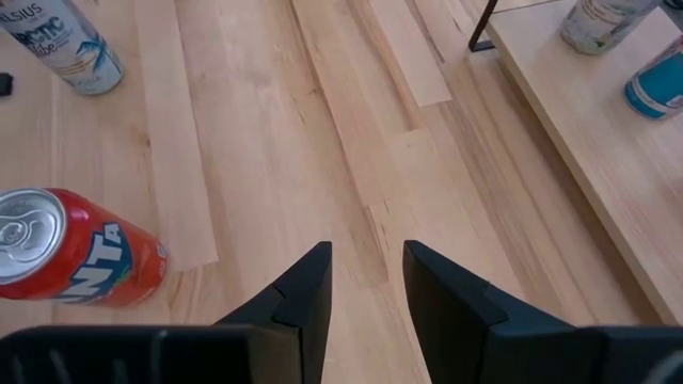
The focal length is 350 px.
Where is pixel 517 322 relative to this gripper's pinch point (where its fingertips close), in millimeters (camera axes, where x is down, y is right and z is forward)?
(4, 20, -51)

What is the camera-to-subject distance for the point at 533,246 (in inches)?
12.63

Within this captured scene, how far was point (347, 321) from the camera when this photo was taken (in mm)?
289

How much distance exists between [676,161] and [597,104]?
8.2 centimetres

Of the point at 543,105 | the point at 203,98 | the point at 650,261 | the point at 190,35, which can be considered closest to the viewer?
the point at 650,261

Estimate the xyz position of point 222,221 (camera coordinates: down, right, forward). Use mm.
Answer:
(26, -108, 317)

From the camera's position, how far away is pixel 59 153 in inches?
13.25

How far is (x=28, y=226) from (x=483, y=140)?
37.3 cm

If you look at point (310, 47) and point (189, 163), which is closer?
point (189, 163)

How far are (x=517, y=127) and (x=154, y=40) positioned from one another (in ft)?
1.369

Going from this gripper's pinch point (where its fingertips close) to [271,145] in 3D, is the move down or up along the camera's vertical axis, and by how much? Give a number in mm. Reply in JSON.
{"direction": "up", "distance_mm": 67}

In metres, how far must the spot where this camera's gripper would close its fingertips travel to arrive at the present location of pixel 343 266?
0.203

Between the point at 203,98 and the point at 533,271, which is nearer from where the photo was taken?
the point at 533,271

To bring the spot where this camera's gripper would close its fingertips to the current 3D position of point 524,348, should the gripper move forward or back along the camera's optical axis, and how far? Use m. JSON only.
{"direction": "back", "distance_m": 0.061}

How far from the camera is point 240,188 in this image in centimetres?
33.1

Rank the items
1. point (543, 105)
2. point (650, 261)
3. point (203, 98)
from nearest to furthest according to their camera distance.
1. point (650, 261)
2. point (543, 105)
3. point (203, 98)

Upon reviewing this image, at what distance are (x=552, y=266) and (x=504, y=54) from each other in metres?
0.215

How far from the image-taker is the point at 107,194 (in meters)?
0.323

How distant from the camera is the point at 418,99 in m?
0.378

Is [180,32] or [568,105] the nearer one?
[568,105]

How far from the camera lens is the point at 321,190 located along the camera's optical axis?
33.3 cm

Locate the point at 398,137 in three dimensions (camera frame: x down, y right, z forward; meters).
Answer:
(-0.058, 0.061, 0.359)

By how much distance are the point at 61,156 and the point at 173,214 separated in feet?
0.435

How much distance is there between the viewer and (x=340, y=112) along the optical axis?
0.368m

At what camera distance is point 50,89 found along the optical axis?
364 mm

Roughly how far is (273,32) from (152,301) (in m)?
0.314

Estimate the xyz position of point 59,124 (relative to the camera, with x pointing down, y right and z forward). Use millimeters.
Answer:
(-70, -285, 348)
